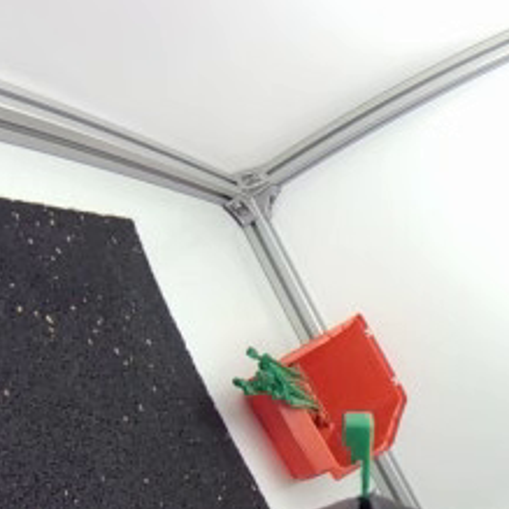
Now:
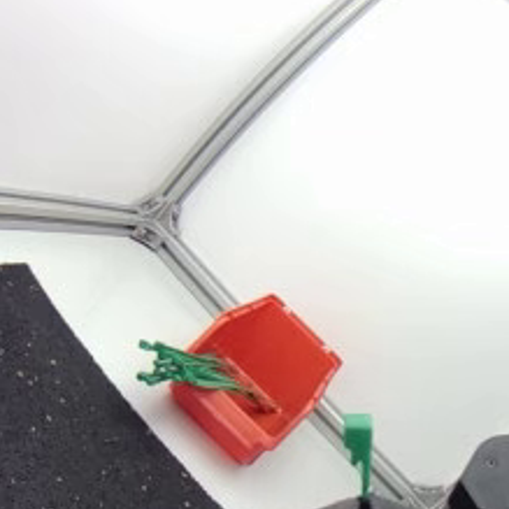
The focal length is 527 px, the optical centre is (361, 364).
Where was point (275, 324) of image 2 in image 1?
[357, 347]
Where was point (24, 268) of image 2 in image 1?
[129, 225]
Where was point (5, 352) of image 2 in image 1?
[104, 322]
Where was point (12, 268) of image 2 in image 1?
[118, 222]
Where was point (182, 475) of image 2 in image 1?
[251, 488]
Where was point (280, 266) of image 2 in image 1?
[365, 280]
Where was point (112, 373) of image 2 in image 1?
[199, 363]
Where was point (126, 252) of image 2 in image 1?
[217, 223]
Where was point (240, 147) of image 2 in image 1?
[358, 150]
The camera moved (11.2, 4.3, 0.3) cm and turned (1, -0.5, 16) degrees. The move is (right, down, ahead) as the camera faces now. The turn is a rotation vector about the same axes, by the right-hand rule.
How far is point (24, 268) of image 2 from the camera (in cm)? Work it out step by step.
Same point in image 1: (129, 225)
Lens distortion: too large to triangulate
Estimated depth: about 50.1 cm
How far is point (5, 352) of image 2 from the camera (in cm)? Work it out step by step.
Same point in image 1: (104, 322)
Lens distortion: too large to triangulate
Estimated depth: about 40.1 cm
